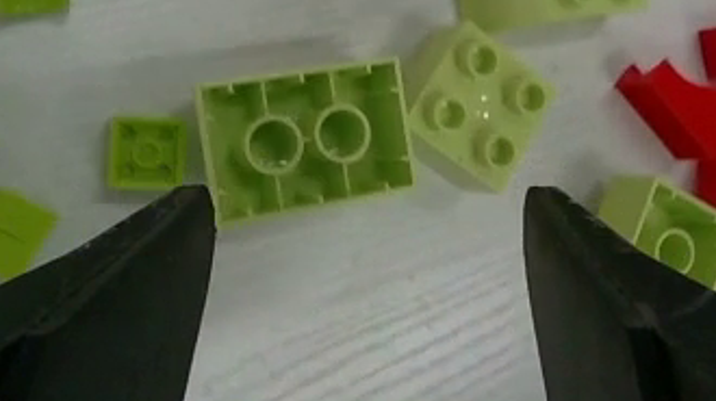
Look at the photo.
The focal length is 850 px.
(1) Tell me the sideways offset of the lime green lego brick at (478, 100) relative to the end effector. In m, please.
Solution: About 0.022 m right, I think.
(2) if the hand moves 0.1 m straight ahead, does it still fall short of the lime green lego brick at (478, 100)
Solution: no
